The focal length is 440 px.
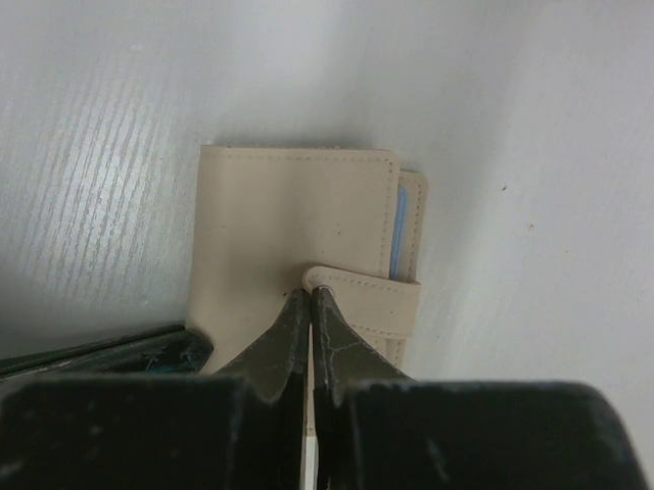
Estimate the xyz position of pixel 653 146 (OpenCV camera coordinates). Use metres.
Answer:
(0.138, -0.042, 0.189)

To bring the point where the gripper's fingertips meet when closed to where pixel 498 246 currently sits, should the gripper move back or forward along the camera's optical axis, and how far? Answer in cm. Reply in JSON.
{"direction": "forward", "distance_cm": 3.3}

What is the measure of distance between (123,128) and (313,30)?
7.3 cm

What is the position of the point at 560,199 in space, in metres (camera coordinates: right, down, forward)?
(0.096, -0.019, 0.184)

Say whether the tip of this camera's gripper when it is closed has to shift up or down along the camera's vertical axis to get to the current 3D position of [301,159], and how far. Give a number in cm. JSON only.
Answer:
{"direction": "up", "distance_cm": 4.5}

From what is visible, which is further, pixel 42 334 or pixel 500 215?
pixel 500 215

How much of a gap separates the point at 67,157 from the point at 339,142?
0.304ft

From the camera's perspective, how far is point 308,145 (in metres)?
0.159

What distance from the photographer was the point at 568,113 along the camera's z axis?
178 mm

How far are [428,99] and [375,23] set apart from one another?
3.3 centimetres

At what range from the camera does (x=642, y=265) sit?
7.81 inches

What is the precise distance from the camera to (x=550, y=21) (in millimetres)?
170

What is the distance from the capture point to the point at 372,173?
14.6 cm

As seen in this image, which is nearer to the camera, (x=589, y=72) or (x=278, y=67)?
(x=278, y=67)

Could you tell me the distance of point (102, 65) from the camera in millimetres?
141

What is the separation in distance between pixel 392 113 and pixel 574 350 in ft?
0.439

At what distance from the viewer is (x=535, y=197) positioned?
0.182 meters

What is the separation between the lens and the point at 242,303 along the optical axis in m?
0.152

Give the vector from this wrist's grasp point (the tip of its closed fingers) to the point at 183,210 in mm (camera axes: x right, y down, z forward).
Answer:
(-45, -29, 5)

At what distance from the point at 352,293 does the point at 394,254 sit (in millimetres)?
22

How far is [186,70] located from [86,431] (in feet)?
0.457

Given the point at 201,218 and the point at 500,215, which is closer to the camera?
the point at 201,218

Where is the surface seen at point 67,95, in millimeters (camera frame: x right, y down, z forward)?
(-84, -49, 140)

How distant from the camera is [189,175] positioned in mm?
152

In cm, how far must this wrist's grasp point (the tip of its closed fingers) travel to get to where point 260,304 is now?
1.8
